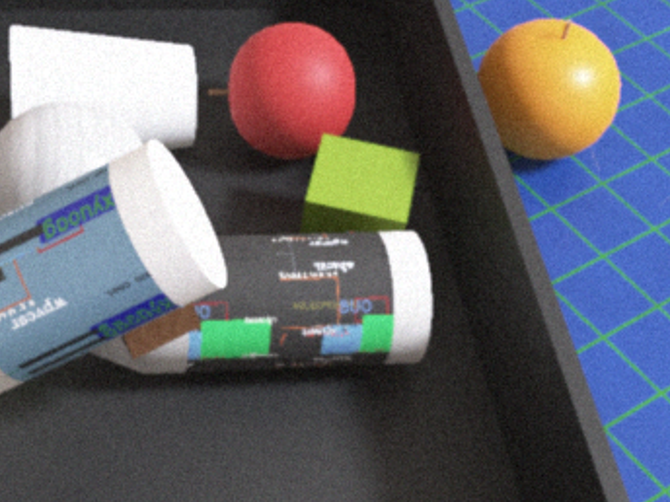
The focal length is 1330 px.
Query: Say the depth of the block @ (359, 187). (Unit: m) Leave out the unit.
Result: 0.579
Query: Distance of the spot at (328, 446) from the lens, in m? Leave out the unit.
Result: 0.539
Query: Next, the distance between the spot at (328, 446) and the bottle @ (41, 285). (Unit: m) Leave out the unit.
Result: 0.163
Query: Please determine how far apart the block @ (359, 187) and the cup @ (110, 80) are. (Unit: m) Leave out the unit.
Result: 0.120
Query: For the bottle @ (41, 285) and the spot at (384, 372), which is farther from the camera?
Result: spot at (384, 372)
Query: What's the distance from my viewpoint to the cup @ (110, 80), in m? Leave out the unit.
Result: 0.584
